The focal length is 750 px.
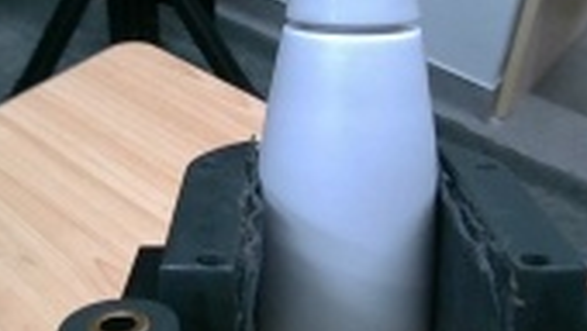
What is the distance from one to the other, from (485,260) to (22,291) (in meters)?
0.37

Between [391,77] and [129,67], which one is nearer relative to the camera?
[391,77]

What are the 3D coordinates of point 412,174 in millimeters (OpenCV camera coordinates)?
(14, 1, 90)

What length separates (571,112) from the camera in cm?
155.9

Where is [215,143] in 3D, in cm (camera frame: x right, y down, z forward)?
(-5.3, -1.5, 50.8)

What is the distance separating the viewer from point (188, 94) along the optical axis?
0.55 m

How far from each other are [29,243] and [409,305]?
376mm

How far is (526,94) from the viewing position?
5.233 feet

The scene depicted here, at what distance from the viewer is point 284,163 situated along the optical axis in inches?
3.54

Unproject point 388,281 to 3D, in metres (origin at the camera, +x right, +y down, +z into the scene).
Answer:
(0.011, 0.014, 0.091)

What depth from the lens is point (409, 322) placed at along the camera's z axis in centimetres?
9.5

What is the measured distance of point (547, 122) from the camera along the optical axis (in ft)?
5.01

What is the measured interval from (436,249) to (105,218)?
376 mm

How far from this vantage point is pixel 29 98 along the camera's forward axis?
533 millimetres

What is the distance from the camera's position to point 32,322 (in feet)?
1.28

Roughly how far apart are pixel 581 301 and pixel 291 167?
0.04 m

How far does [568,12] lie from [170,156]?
1313 mm

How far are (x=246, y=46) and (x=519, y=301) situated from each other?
1.68 meters

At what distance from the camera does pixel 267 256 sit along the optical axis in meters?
0.09
